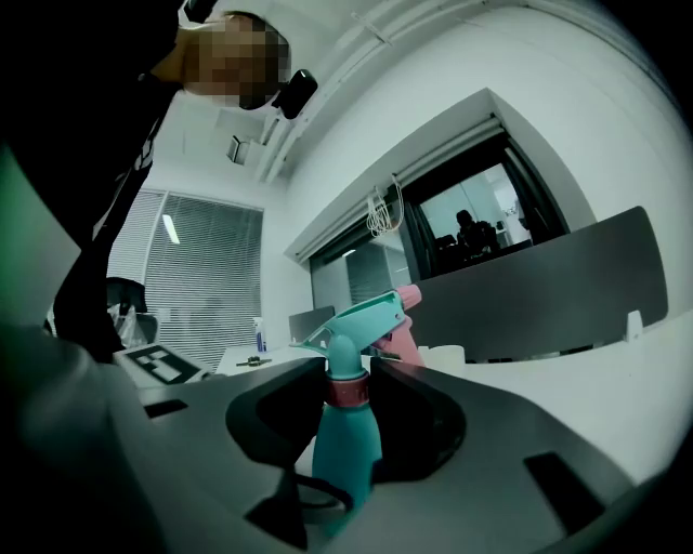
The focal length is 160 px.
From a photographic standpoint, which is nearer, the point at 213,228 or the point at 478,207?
the point at 478,207

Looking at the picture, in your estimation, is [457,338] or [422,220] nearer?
[457,338]

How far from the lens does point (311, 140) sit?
1603 millimetres

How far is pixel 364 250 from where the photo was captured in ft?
5.296

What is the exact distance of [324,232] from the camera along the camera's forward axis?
1.469 meters

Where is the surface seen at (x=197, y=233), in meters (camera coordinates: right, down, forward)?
(-1.513, -0.479, 1.293)

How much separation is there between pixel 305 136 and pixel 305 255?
1475 mm

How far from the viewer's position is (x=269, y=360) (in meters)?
0.753

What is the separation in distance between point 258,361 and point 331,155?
1.582 metres

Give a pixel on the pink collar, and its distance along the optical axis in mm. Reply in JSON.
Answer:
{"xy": [347, 391], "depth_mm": 93}

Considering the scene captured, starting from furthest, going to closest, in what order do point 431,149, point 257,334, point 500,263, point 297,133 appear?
point 297,133 > point 257,334 > point 431,149 > point 500,263

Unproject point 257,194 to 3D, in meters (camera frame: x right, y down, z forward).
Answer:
(-1.131, -1.083, 1.778)

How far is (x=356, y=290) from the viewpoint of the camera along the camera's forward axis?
1.721 m

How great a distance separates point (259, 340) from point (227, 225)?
132.4 cm

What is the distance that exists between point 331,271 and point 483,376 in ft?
5.840

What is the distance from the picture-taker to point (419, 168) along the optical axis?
2.646 feet

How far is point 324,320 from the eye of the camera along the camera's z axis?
0.931 m

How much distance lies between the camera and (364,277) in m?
1.641
